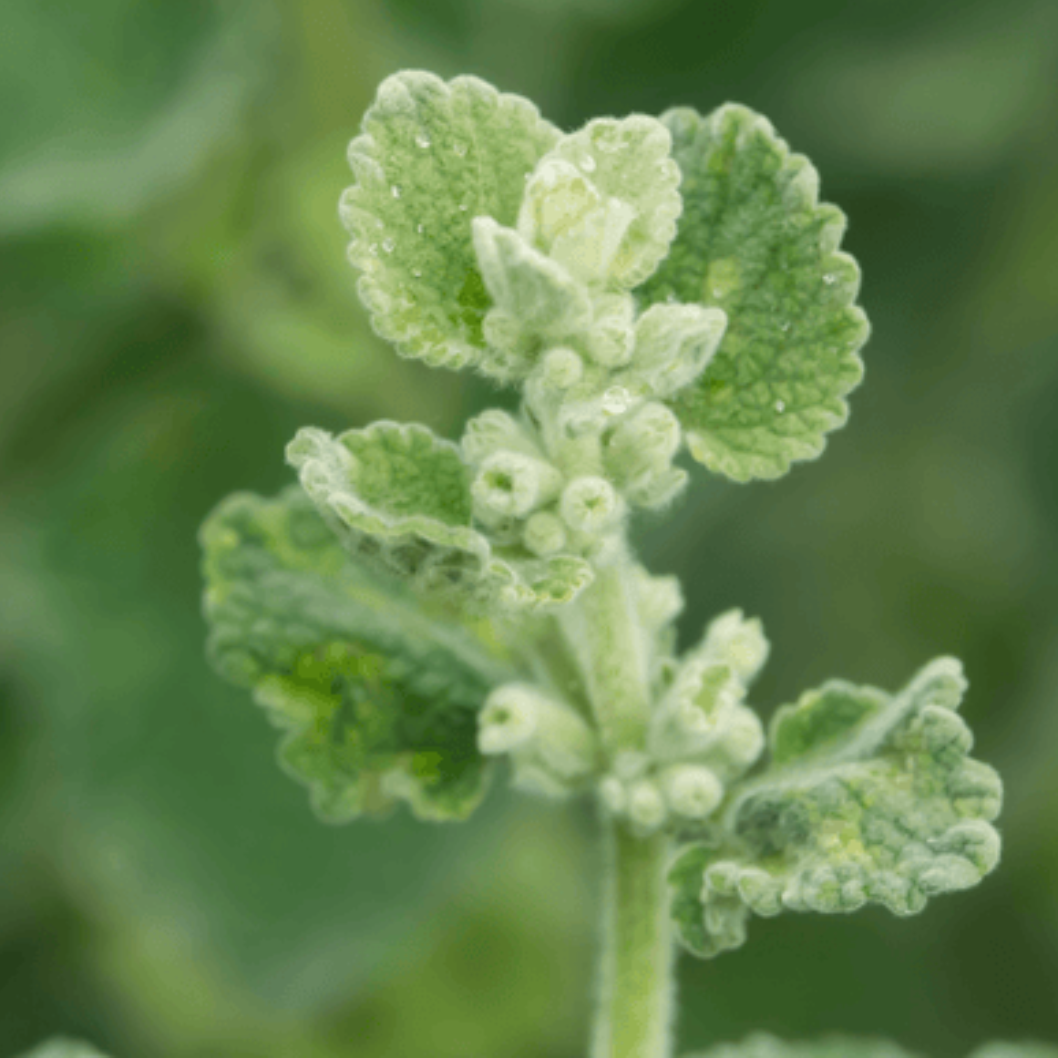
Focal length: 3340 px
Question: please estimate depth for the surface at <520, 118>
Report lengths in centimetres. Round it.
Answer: Approx. 19 centimetres

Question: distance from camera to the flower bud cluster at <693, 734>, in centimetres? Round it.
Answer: Approx. 19 centimetres

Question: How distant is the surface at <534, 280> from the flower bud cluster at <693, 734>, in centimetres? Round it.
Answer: Approx. 3 centimetres

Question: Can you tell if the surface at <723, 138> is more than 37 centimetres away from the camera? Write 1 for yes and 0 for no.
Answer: 0

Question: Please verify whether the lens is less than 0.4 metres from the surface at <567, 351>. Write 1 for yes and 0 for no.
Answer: 1

